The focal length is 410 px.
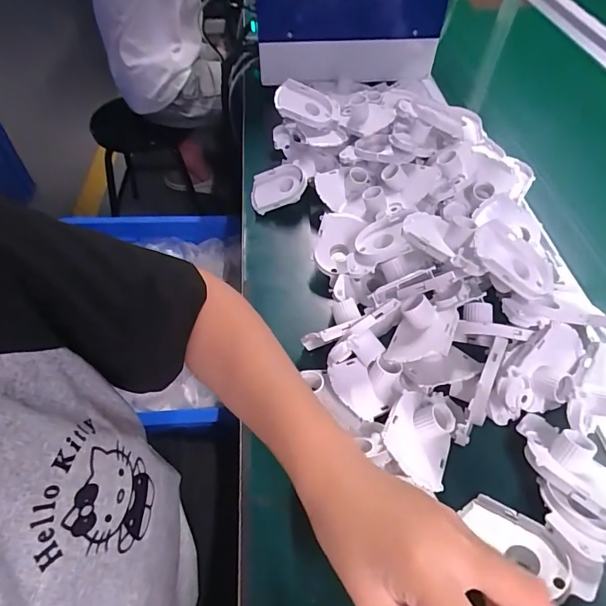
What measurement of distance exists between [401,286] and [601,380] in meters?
0.204

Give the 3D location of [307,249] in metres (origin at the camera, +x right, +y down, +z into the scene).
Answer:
(0.006, -0.068, 0.525)

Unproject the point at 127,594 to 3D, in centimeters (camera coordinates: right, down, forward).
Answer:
(-11.6, 19.2, 27.3)

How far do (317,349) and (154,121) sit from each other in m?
0.961

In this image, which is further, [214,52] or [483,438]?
[214,52]

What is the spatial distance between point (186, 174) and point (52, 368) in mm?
1150

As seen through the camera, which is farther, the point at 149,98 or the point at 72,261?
the point at 149,98

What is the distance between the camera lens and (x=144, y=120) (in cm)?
109.6

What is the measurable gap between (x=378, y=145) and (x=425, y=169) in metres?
0.090

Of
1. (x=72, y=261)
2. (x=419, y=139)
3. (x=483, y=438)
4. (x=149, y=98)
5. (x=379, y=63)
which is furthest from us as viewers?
(x=149, y=98)

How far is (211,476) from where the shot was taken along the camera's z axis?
528 millimetres

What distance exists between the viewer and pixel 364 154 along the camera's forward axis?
57.1cm

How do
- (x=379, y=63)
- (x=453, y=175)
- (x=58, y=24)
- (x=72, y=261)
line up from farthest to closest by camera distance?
1. (x=58, y=24)
2. (x=379, y=63)
3. (x=453, y=175)
4. (x=72, y=261)

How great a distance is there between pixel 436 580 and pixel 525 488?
269 mm

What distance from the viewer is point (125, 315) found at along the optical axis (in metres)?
0.265

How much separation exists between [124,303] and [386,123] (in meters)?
0.481

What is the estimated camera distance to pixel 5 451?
0.686ft

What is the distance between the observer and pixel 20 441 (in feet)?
0.703

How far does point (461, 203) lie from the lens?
0.528 m

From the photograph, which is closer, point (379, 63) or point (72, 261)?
point (72, 261)

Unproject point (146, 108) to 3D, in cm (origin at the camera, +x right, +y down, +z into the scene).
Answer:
(-39.5, -49.1, 104.7)

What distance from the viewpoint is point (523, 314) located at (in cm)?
38.2

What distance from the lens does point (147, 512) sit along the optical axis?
293mm
